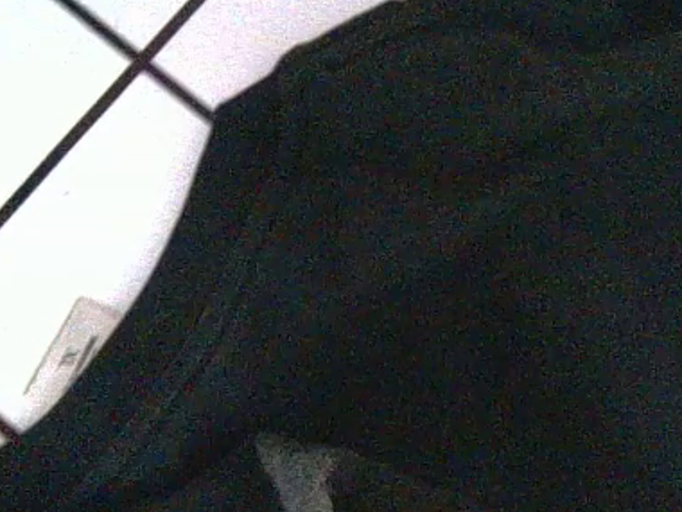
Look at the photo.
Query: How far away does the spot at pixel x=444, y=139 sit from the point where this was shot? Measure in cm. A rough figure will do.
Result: 19cm
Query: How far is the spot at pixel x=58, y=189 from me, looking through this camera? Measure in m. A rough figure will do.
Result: 0.20m
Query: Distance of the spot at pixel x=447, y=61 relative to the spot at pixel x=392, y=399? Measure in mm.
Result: 93mm
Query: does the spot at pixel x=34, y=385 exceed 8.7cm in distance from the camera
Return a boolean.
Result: True
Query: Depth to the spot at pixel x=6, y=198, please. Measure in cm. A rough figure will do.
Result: 20cm
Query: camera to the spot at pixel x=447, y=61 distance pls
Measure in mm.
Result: 196mm
